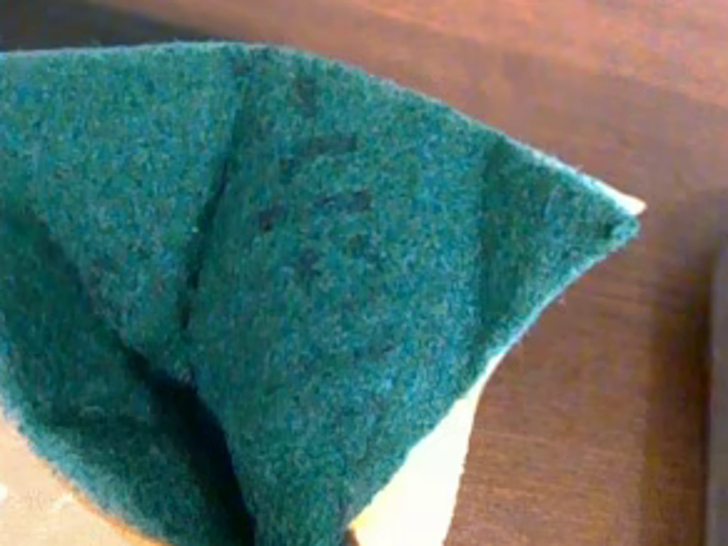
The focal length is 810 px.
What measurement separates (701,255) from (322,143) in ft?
0.917

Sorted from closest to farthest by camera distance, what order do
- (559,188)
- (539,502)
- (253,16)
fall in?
1. (559,188)
2. (539,502)
3. (253,16)

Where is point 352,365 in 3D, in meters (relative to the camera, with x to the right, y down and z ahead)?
(-0.001, 0.010, 0.089)

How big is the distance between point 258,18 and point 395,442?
0.838ft

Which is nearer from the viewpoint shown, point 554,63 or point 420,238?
point 420,238

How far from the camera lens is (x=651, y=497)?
29.3 cm

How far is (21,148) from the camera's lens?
0.286 feet

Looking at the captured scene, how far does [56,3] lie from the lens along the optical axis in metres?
0.249

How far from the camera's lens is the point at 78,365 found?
0.087 m

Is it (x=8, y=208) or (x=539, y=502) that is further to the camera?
(x=539, y=502)

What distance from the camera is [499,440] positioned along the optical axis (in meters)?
0.284

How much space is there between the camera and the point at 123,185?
89mm

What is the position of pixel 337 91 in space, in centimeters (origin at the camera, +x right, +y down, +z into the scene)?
(-0.3, -2.1, 9.3)

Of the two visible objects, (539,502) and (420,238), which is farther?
(539,502)

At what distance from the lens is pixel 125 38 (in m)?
0.261

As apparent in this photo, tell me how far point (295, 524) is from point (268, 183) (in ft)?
0.124

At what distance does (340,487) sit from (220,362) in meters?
0.019

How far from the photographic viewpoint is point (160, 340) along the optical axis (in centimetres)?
9.1

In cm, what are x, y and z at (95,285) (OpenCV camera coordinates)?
(-3.0, 0.1, 8.8)

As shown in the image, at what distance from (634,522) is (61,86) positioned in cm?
26.0

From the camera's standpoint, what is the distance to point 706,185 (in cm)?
34.8

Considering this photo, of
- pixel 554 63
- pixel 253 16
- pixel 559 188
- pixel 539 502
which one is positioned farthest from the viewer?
pixel 554 63
